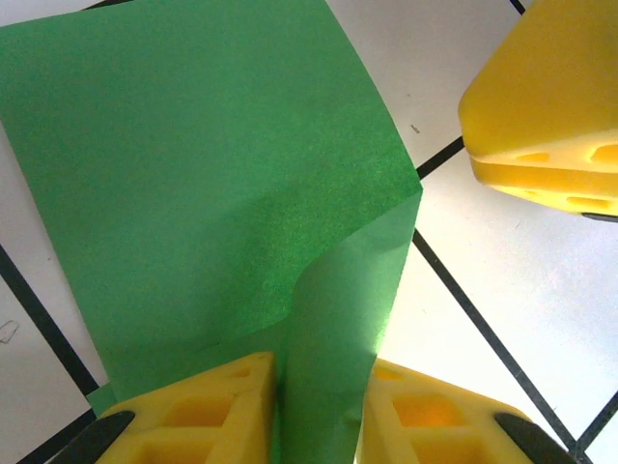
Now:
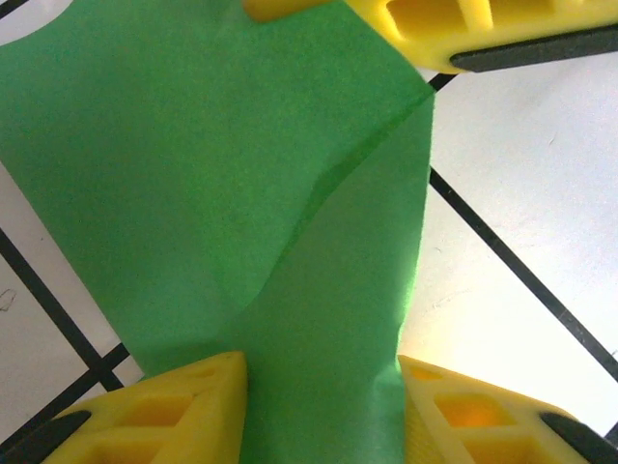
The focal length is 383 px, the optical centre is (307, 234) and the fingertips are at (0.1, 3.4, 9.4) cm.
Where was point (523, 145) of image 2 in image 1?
[496, 227]
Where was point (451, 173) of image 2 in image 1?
[439, 245]
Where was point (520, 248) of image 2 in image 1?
[488, 315]
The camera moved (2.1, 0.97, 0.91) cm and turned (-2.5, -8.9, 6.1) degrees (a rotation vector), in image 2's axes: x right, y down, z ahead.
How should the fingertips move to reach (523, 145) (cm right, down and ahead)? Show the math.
Same point in image 1: (496, 227)
Lens distortion: small
Corrected for the turn = (496, 227) rotated by (2.5, 8.9, -6.1) degrees = (574, 183)
Disparity in x = 574 - 523 = 51 px
Pixels from centre = 574 - 307 = 267 px
Depth = (focal length × move right - pixels from centre × move ahead) / disparity = (383 × 2.1 - 267 × 0.91) / 51 = (804.3 - 242.97) / 51 = 561.33 / 51 = 11.0 cm
Right of the camera = (x - centre x) × depth / focal length = (523 - 307) × 11.0 / 383 = 6.2 cm
Down from the camera = (y - centre y) × depth / focal length = (145 - 234) × 11.0 / 383 = -2.6 cm
Offset = (right, down, depth) - fingertips = (6.2, -2.6, 11.0) - (0.1, 3.4, 9.4) = (6.1, -6.0, 1.6) cm
Between the fingers? no
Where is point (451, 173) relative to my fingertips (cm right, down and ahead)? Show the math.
Same point in image 1: (439, 245)
Lens distortion: small
Corrected for the turn = (439, 245) rotated by (2.5, 8.9, -6.1) degrees = (509, 210)
Disparity in x = 509 - 451 = 58 px
Pixels from centre = 509 - 307 = 202 px
Depth = (focal length × move right - pixels from centre × move ahead) / disparity = (383 × 2.1 - 202 × 0.91) / 58 = (804.3 - 183.82) / 58 = 620.48 / 58 = 10.7 cm
Right of the camera = (x - centre x) × depth / focal length = (451 - 307) × 10.7 / 383 = 4.0 cm
Down from the camera = (y - centre y) × depth / focal length = (173 - 234) × 10.7 / 383 = -1.7 cm
Offset = (right, down, depth) - fingertips = (4.0, -1.7, 10.7) - (0.1, 3.4, 9.4) = (3.9, -5.1, 1.3) cm
Between the fingers? no
